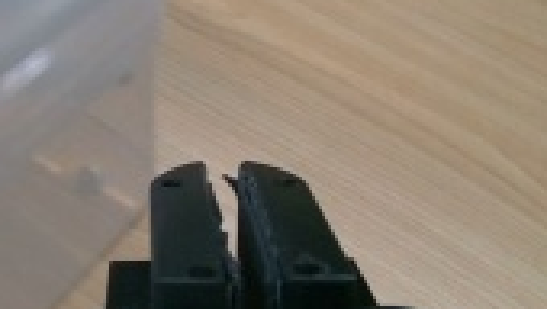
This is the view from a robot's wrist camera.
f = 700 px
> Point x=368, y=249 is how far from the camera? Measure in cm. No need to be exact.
Roughly 27 cm.
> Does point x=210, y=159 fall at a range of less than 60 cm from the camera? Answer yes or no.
yes
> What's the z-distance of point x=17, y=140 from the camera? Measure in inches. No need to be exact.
Approximately 7 in.
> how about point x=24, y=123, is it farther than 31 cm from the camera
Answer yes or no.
no
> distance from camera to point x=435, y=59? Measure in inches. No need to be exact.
About 13 in from the camera.
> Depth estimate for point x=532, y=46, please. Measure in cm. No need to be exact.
35 cm, roughly.
